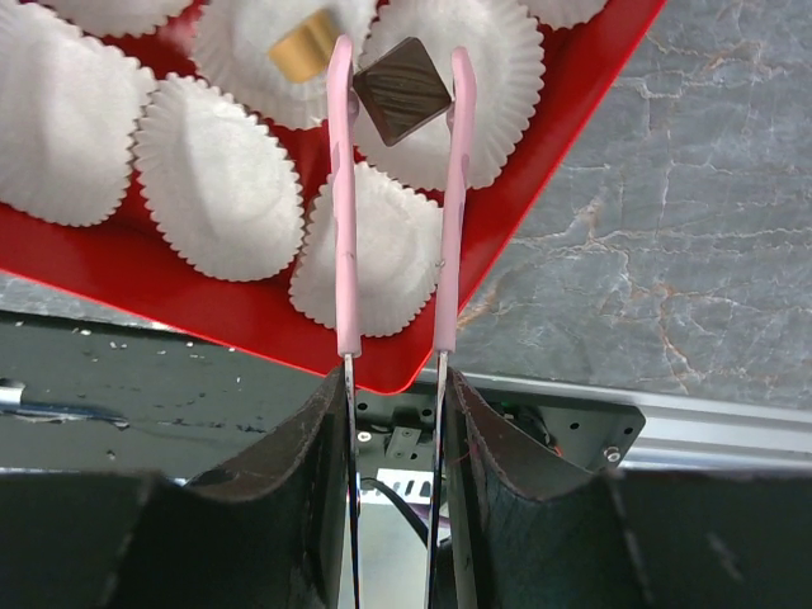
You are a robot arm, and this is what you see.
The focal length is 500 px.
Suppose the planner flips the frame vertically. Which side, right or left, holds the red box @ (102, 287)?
Left
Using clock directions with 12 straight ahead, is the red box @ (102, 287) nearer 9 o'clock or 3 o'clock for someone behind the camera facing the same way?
9 o'clock
